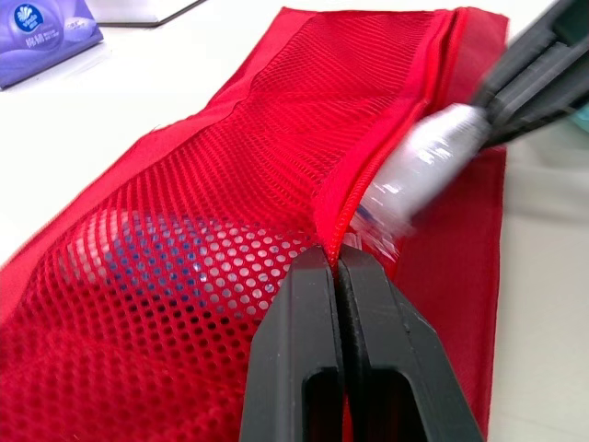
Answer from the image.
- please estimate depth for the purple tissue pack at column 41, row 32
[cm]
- Its depth is about 37.4 centimeters.
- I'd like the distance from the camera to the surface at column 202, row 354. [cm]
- It's roughly 9.6 centimeters from the lens.
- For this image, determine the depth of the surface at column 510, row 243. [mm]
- Somewhere near 133 millimeters.
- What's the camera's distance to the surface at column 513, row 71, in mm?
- The surface at column 513, row 71 sits about 131 millimeters away.
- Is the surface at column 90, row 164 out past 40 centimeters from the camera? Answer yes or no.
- no
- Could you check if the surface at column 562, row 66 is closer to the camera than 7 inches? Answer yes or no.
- yes
